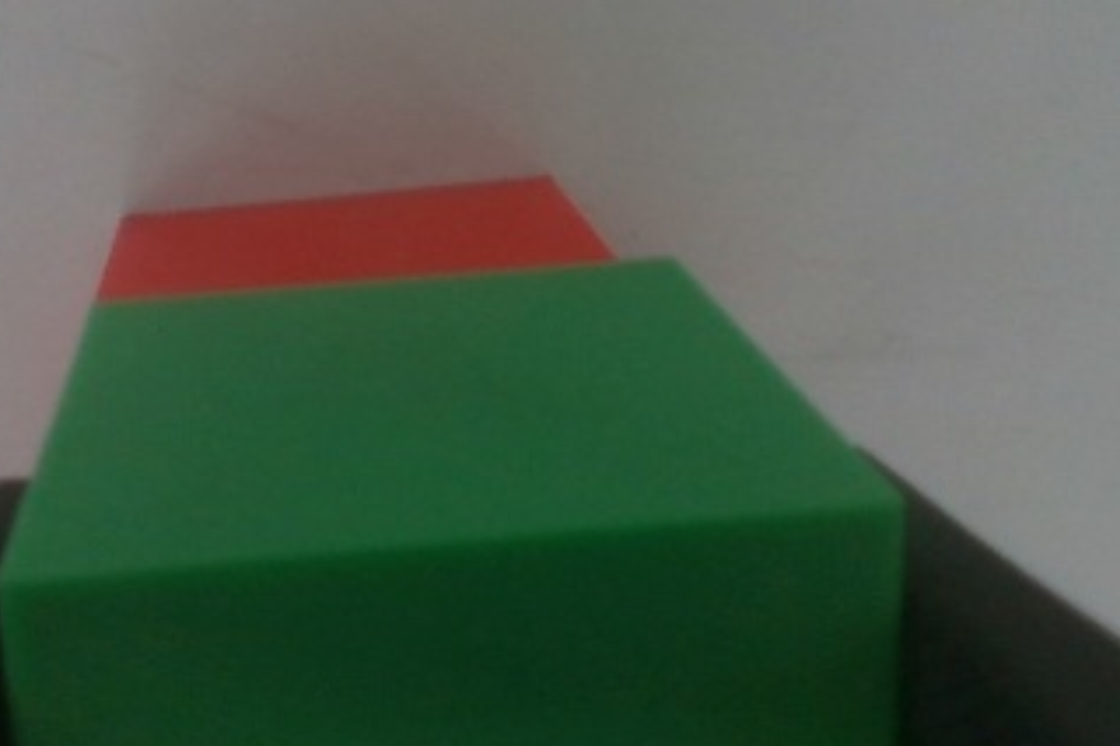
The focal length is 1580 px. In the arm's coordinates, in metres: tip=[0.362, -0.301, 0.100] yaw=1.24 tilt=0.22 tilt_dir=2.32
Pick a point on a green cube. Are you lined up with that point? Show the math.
Green cube: pixel (453, 551)
Going straight down, the gripper lands at: (462, 570)
Offset right in the image ≈ -0.003 m
Offset up in the image ≈ 0.013 m
Image right, in the arm's axes = (cos(yaw), sin(yaw)) = (cos(1.24), sin(1.24)) = (0.325, 0.946)
Image up, in the arm's axes = (-sin(yaw), cos(yaw)) = (-0.946, 0.325)
Move = offset right · image right + offset up · image up = -0.003 · (0.325, 0.946) + 0.013 · (-0.946, 0.325) = (-0.013, 0.001) m
New position = tip + move = (0.362, -0.301) + (-0.013, 0.001) = (0.349, -0.300) m
Distance to move = √((-0.013)² + 0.001²) = 0.013 m
Lined up (within 0.02 m)? 0.013 < 0.02, so yes
